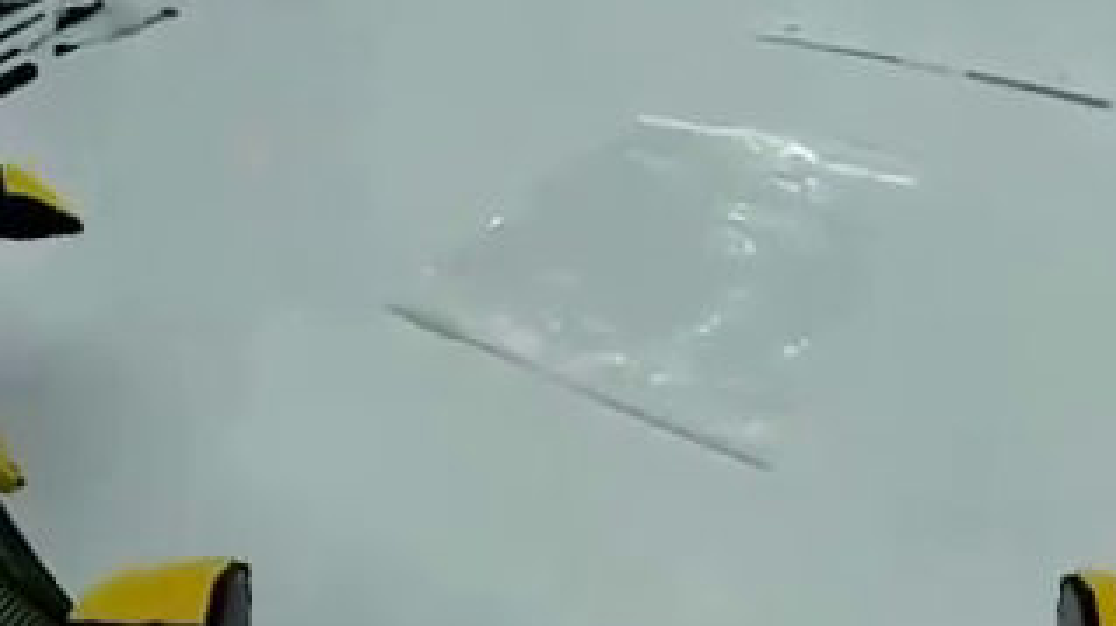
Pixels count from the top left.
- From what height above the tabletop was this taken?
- The camera is at 0.190 meters.
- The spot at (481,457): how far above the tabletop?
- It's 0.000 meters up.
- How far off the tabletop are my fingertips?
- The drop is 0.075 meters.
